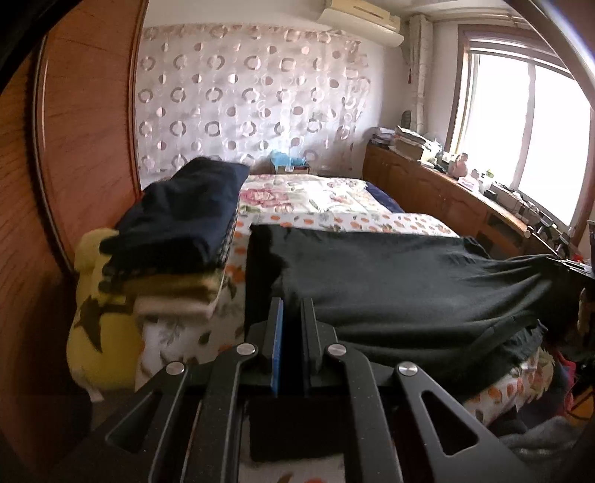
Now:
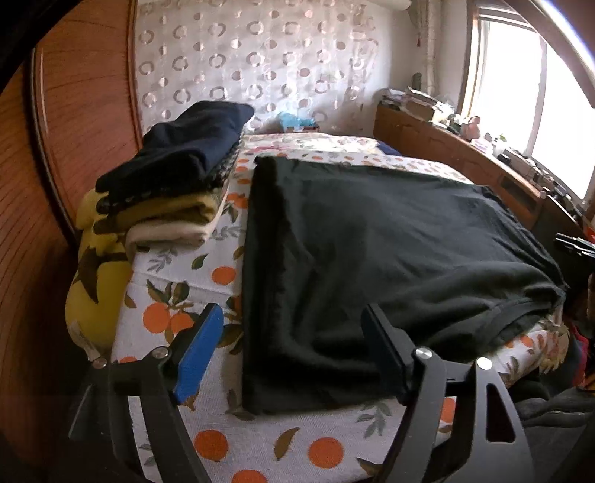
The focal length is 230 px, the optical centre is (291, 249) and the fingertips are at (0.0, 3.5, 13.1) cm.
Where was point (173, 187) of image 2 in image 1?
[178, 266]
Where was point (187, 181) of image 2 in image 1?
[192, 264]
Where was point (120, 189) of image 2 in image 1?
[126, 259]
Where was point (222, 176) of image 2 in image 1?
[223, 259]
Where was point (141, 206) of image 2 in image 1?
[148, 280]
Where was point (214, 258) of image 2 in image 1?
[218, 334]
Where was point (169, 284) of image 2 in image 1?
[180, 357]
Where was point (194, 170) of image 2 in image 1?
[198, 258]
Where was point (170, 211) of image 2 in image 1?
[176, 289]
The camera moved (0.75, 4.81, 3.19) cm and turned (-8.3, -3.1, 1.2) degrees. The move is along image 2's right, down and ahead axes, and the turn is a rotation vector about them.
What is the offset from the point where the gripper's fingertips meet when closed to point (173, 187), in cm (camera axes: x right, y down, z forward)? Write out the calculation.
Match in image 1: (178, 266)
Lens distortion: too large to triangulate
Depth by eye ≈ 19.1 cm
Right of the camera ≈ -11.1 cm
Down from the camera ≈ -5.8 cm
From the fingertips = (right, down, depth) − fingertips = (-11.1, -5.8, 19.1) − (0.0, 3.5, 13.1) = (-11.1, -9.3, 6.0) cm
If I closed now, would that point be between the fingertips? no
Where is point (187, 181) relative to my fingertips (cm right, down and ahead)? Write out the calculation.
Match in image 1: (192, 264)
Lens distortion: too large to triangulate
Depth by eye ≈ 18.8 cm
Right of the camera ≈ -9.4 cm
Down from the camera ≈ -6.2 cm
From the fingertips = (right, down, depth) − fingertips = (-9.4, -6.2, 18.8) − (0.0, 3.5, 13.1) = (-9.4, -9.7, 5.7) cm
If I closed now, would that point be between the fingertips? no
